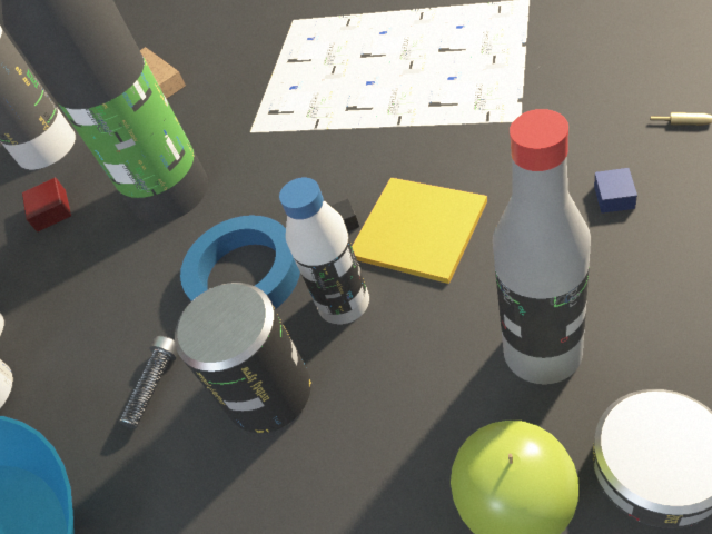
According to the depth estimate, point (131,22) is 100.0 centimetres from the camera.
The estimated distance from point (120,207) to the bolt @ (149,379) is 24.7 centimetres.
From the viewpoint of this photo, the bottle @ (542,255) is 41.9 centimetres away.
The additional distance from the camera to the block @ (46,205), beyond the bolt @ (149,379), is 16.3 centimetres.
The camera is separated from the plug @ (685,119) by 65.3 centimetres.
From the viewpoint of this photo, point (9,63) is 75.2 centimetres away.
